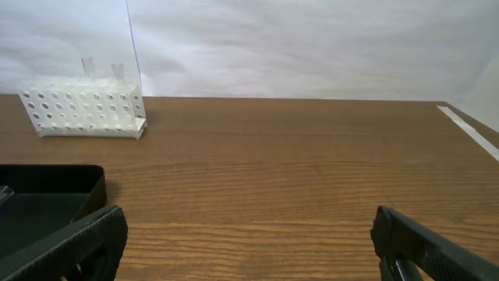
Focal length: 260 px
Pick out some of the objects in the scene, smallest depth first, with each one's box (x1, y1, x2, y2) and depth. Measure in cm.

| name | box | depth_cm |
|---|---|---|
| black plastic bin | [0, 165, 107, 260] | 31.8 |
| white perforated rack | [17, 76, 147, 139] | 42.2 |

